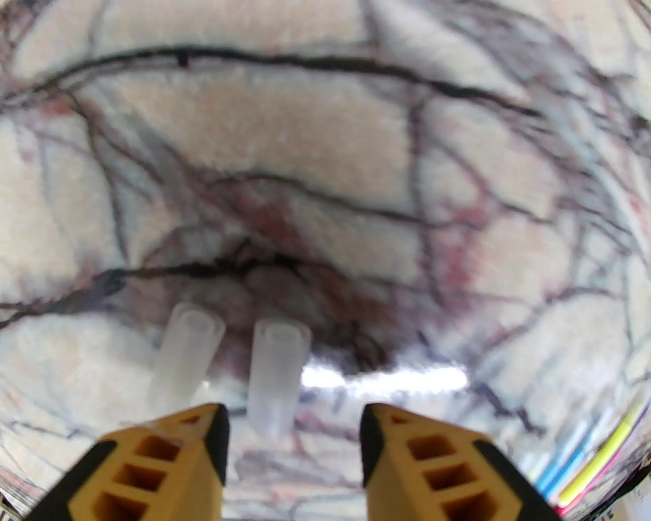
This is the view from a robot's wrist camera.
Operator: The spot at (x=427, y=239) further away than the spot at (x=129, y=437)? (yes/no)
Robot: Yes.
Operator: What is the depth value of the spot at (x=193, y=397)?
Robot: 0.104 m.
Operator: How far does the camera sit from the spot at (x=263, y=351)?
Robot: 0.093 m.
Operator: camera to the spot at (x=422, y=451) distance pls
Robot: 0.070 m.
